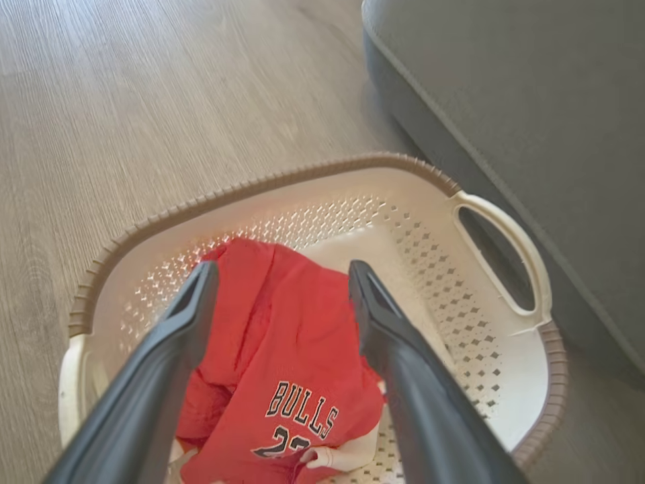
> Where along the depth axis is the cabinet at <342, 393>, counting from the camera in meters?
can't see any cabinet
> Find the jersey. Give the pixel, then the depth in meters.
<281, 363>, 0.247 m
